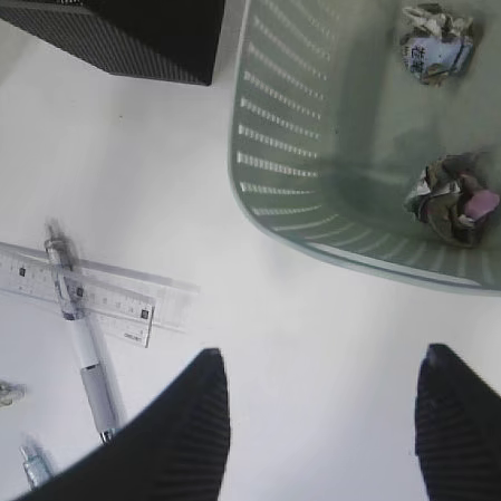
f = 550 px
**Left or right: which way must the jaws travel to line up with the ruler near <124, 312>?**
From what I can see, left.

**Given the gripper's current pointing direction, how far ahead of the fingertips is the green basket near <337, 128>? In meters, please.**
Roughly 0.202 meters ahead of the tips.

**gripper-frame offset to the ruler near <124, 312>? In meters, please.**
The gripper should go 0.116 meters to the left, 0.105 meters down and 0.197 meters forward.

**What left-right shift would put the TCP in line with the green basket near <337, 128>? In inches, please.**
From here, 0.6 inches to the right.

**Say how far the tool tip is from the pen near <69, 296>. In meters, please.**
0.271 meters, roughly.

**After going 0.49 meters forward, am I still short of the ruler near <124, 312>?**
no

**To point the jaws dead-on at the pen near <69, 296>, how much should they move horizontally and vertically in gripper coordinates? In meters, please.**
The sideways and vertical offset from the gripper's axis to the pen near <69, 296> is 0.151 meters to the left and 0.096 meters down.

